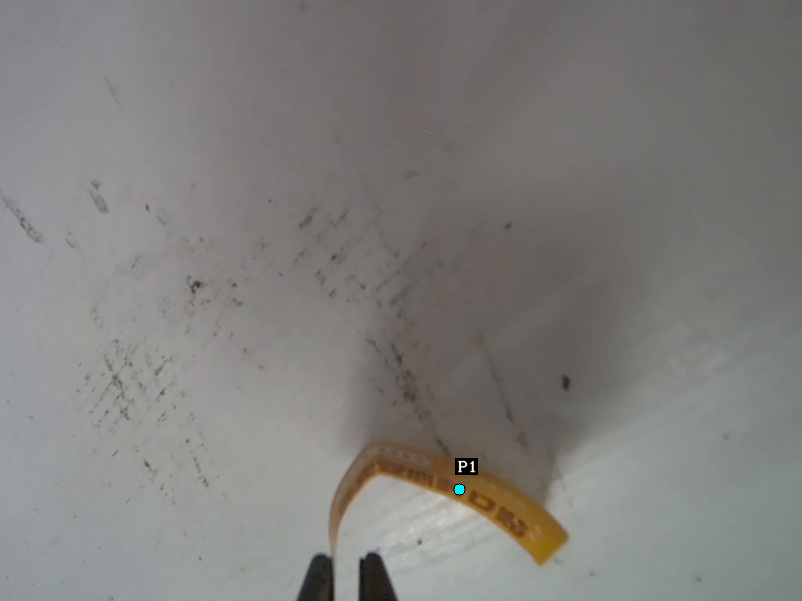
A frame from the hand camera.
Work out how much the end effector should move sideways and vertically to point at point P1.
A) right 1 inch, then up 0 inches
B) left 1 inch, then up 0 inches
A
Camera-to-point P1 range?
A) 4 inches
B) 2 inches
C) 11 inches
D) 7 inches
A
